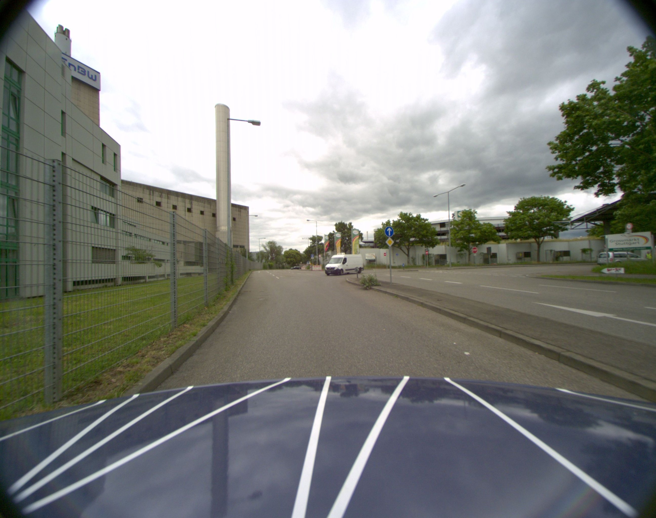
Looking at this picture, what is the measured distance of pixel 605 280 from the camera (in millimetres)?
13254

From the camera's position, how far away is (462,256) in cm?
4799

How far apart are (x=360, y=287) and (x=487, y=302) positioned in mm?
6419

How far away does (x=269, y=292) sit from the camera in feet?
43.1

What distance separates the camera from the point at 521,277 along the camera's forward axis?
19004 millimetres

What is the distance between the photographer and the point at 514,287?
1212 centimetres

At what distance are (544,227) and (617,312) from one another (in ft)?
158

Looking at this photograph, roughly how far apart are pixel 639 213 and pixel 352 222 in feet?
138

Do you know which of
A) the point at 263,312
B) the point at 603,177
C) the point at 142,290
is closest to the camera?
the point at 263,312

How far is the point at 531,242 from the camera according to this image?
47841 millimetres

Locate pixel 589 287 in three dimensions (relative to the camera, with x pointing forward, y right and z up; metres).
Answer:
(12.16, 13.71, -1.36)

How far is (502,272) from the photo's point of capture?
83.7ft

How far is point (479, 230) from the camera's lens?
1664 inches

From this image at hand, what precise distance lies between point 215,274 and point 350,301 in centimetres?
547

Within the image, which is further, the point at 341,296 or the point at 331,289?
the point at 331,289

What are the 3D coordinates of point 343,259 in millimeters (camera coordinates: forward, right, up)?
(26686, 1682, 249)

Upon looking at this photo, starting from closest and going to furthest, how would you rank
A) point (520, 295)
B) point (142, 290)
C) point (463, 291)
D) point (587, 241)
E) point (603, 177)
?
point (520, 295), point (463, 291), point (142, 290), point (603, 177), point (587, 241)

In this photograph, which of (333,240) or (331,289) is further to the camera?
(333,240)

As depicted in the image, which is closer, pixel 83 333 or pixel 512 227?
pixel 83 333

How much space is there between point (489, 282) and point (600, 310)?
9.19 meters

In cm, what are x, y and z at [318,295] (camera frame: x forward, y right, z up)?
(1152, -56, -167)

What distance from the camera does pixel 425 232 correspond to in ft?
135

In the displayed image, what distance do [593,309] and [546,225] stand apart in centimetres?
5098
